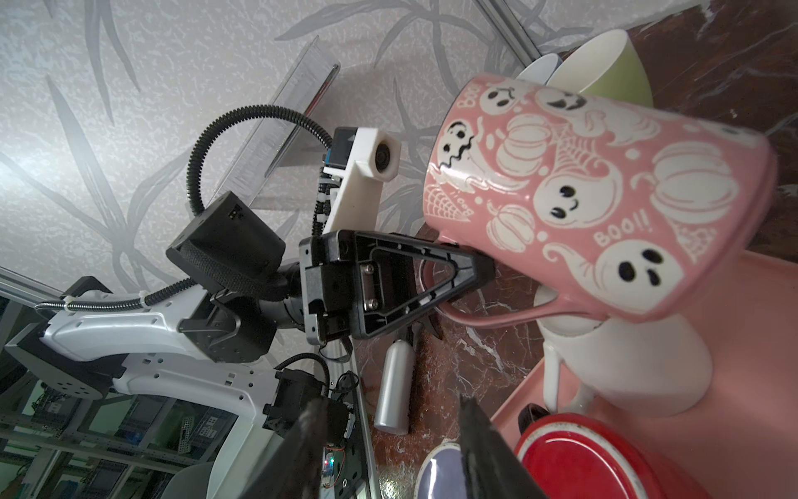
Starting at the camera, which would the arm touch after the longer straight move, the pink mug @ (611, 196) or the white mug @ (644, 364)?
The white mug.
Suppose a cable pulls the white mug @ (644, 364) and the pink mug @ (611, 196) toward the lens at the same speed. Does the pink mug @ (611, 196) arrive first?
Yes.
Taking x to grow rightward, would the offset dx = x_object - x_centre for the pink mug @ (611, 196) be positive or negative?
Positive.
Would you be wrong to say the white mug @ (644, 364) is in neither the centre nor the left of the picture?
No.
Which direction, right or left, in the camera's frame, would you tell someone to slide the gripper so it sits level with the pink mug @ (611, 196) side to side?
Right.
If this photo were flipped upside down, would the pink mug @ (611, 196) appear above the white mug @ (644, 364)?
No.
